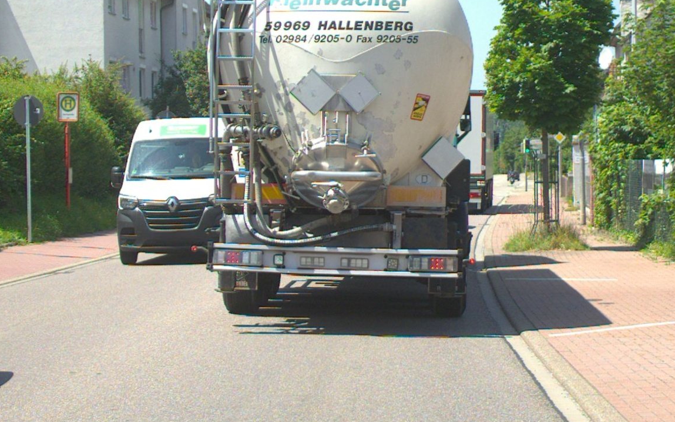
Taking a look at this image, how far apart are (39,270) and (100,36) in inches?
1545

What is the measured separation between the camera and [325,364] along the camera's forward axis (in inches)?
627

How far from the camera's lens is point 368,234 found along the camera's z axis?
18197 mm

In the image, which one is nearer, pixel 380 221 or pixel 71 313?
pixel 380 221

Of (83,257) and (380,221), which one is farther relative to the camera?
(83,257)

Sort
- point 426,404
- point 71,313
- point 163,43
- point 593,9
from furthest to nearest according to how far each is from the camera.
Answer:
point 163,43, point 593,9, point 71,313, point 426,404

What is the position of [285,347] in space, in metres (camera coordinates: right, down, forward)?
(-0.45, 1.17, 17.41)

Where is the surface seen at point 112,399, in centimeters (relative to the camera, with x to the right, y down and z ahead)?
(-146, 122, 1311)

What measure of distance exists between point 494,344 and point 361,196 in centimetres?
178

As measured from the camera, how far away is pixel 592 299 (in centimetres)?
2352

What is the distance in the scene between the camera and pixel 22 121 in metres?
40.9

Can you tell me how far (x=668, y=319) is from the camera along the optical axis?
20.0 m

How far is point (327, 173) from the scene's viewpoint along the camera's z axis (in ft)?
59.3

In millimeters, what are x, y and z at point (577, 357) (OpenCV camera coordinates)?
(1955, 1182, 16393)

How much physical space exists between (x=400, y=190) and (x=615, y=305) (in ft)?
16.2

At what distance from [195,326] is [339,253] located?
7.27 ft

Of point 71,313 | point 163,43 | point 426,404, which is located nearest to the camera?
point 426,404

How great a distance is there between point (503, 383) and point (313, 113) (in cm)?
421

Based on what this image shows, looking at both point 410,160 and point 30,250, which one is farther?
point 30,250

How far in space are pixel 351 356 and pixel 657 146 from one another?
947 inches

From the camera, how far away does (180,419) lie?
1232cm

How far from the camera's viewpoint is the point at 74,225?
4091cm

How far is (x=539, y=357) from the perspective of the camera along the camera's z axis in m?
16.8
